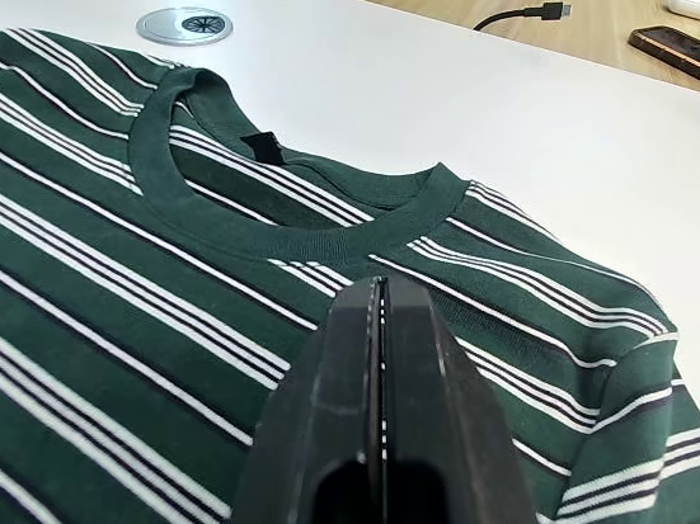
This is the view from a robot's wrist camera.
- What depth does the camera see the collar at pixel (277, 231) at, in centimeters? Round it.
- 16 cm.
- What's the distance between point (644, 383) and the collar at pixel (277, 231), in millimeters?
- 139 mm.
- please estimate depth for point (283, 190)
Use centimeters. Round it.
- 17 cm.
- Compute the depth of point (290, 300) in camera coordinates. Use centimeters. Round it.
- 14 cm.
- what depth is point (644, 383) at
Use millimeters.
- 113 mm.
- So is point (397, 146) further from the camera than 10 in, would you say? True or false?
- False.
